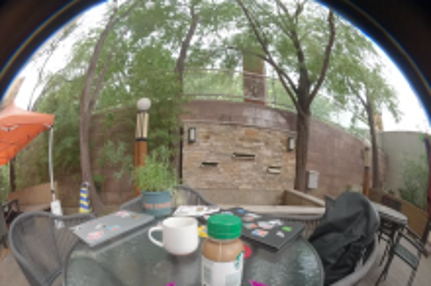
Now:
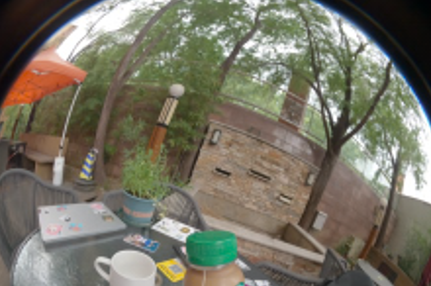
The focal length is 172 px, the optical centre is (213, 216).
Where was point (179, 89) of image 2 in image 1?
[145, 102]
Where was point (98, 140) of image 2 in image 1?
[86, 173]
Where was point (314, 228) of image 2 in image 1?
[310, 188]
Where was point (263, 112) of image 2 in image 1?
[227, 98]
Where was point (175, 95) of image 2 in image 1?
[143, 108]
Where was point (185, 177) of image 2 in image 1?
[176, 180]
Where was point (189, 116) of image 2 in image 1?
[162, 124]
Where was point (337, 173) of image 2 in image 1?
[315, 130]
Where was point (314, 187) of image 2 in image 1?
[297, 150]
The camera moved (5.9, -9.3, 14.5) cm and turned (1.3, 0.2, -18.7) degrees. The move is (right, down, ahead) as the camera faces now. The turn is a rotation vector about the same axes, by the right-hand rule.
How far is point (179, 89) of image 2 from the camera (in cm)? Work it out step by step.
In image 1: (145, 102)
Lens distortion: too large to triangulate
Estimated depth ~ 200.1 cm
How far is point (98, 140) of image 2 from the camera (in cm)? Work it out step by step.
In image 1: (86, 173)
Lens distortion: too large to triangulate
Estimated depth ~ 239.0 cm
